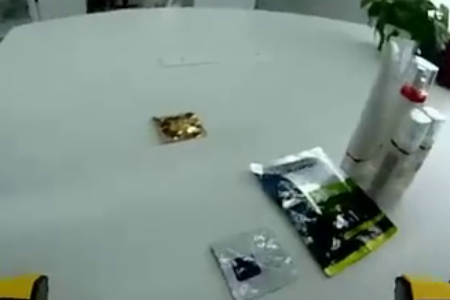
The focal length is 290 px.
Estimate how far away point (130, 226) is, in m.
0.263
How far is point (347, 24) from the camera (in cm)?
137.5
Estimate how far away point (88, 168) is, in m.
0.317
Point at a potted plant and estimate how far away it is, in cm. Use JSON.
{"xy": [408, 13], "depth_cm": 76.8}
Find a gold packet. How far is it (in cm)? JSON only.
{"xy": [178, 127], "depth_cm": 39.8}
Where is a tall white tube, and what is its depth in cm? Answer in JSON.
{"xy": [379, 106], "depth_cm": 28.4}
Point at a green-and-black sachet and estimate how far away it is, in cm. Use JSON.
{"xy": [325, 208], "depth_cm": 30.2}
